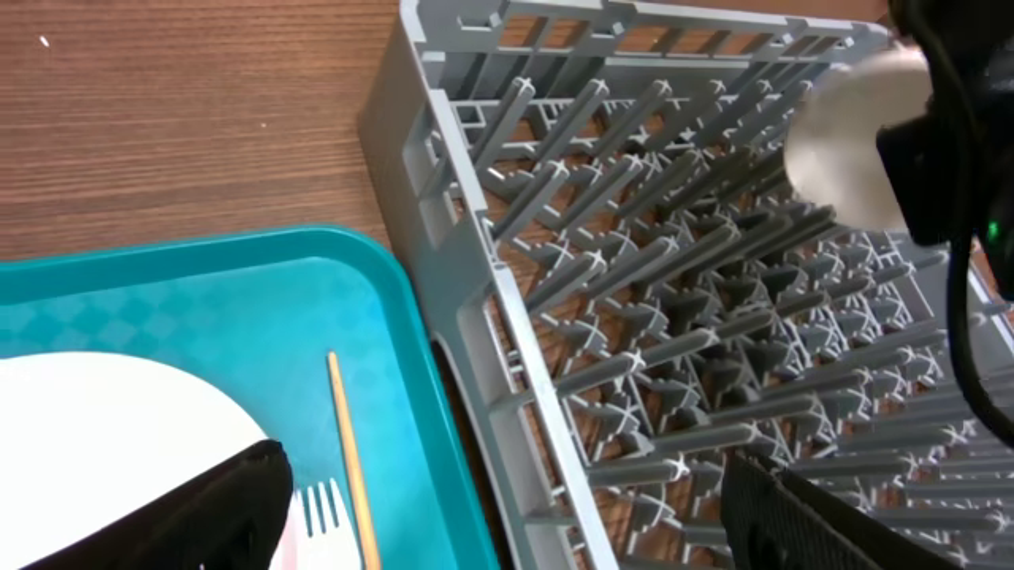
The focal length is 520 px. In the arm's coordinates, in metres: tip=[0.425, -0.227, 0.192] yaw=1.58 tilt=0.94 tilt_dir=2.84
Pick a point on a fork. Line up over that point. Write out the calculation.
Fork: at (325, 545)
Spot straight below the gripper: (358, 497)
Error right in the image ≈ -0.013 m
Error up in the image ≈ -0.021 m
Image right, in the arm's axes = (cos(yaw), sin(yaw)) = (cos(1.58), sin(1.58)) = (-0.009, 1.000)
Image up, in the arm's axes = (-sin(yaw), cos(yaw)) = (-1.000, -0.009)
Move = error right × image right + error up × image up = -0.013 × (-0.009, 1.000) + (-0.021) × (-1.000, -0.009) = (0.021, -0.013) m
Goal = tip + move = (0.425, -0.227) + (0.021, -0.013) = (0.446, -0.240) m
Distance to move = √(0.021² + (-0.013)²) = 0.025 m
Already lined up (within 0.02 m)? 0.025 ≥ 0.02, so no
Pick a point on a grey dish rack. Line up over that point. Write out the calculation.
Grey dish rack: at (656, 317)
Spot straight below the gripper: (358, 497)
Error right in the image ≈ 0.170 m
Error up in the image ≈ 0.110 m
Image right, in the arm's axes = (cos(yaw), sin(yaw)) = (cos(1.58), sin(1.58)) = (-0.009, 1.000)
Image up, in the arm's axes = (-sin(yaw), cos(yaw)) = (-1.000, -0.009)
Move = error right × image right + error up × image up = 0.170 × (-0.009, 1.000) + 0.110 × (-1.000, -0.009) = (-0.112, 0.169) m
Goal = tip + move = (0.425, -0.227) + (-0.112, 0.169) = (0.313, -0.058) m
Distance to move = √((-0.112)² + 0.169²) = 0.203 m
Already lined up (within 0.02 m)? 0.203 ≥ 0.02, so no
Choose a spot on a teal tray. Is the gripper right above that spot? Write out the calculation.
Teal tray: at (233, 307)
Spot straight below the gripper: (358, 497)
Error right in the image ≈ -0.074 m
Error up in the image ≈ 0.091 m
Image right, in the arm's axes = (cos(yaw), sin(yaw)) = (cos(1.58), sin(1.58)) = (-0.009, 1.000)
Image up, in the arm's axes = (-sin(yaw), cos(yaw)) = (-1.000, -0.009)
Move = error right × image right + error up × image up = -0.074 × (-0.009, 1.000) + 0.091 × (-1.000, -0.009) = (-0.090, -0.075) m
Goal = tip + move = (0.425, -0.227) + (-0.090, -0.075) = (0.335, -0.302) m
Distance to move = √((-0.090)² + (-0.075)²) = 0.117 m
Lined up (within 0.02 m)? 0.117 ≥ 0.02, so no
